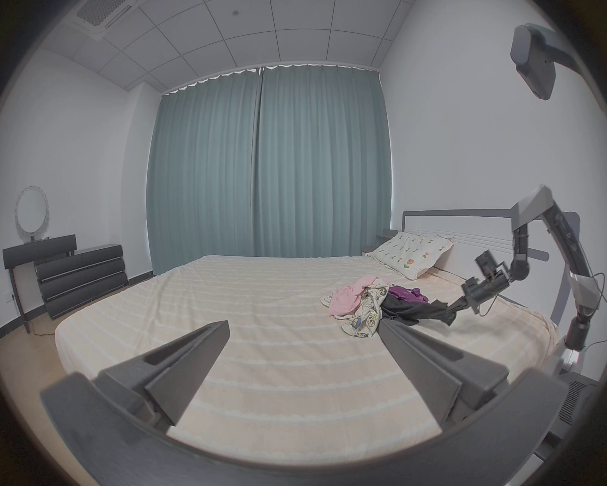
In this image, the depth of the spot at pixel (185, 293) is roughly 719 mm.
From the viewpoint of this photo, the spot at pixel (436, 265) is 1011 mm away.
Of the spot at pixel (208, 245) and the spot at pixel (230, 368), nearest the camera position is the spot at pixel (230, 368).
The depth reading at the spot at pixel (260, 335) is 474 mm.
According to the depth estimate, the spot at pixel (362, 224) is 1880 mm from the camera.
